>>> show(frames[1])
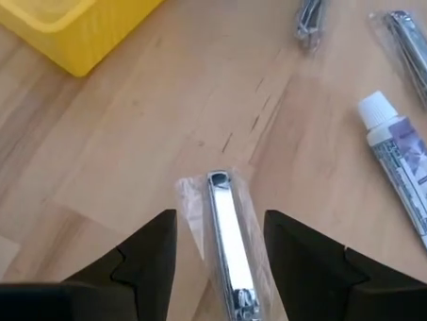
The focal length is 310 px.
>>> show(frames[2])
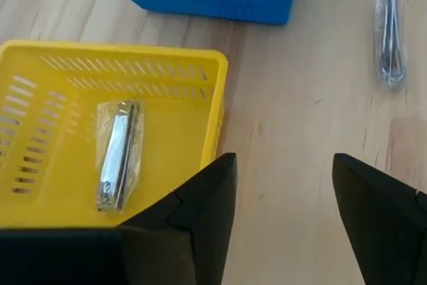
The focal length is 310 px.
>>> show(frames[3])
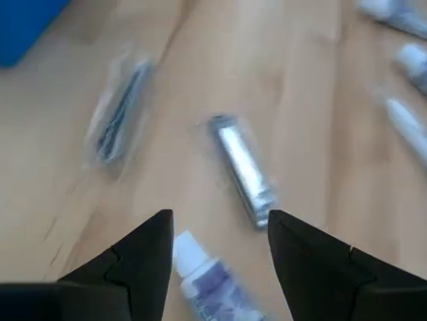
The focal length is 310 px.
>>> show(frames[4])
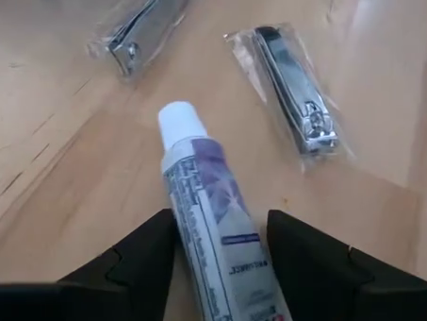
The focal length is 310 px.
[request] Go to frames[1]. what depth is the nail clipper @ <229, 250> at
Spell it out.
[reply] fifteen centimetres
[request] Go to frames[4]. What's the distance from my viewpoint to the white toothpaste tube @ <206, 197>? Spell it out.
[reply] ten centimetres
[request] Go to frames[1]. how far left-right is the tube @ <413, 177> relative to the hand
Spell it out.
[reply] right by eleven centimetres
